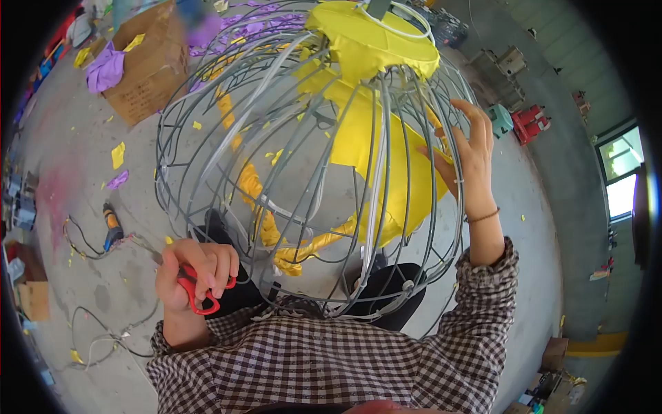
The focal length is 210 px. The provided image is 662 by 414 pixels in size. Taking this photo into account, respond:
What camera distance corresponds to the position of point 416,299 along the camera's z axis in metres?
0.515

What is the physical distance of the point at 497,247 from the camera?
0.789ft

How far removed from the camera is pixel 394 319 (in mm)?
497

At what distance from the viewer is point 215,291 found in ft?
0.634

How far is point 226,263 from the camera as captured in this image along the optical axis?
203 mm

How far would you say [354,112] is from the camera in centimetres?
29.2
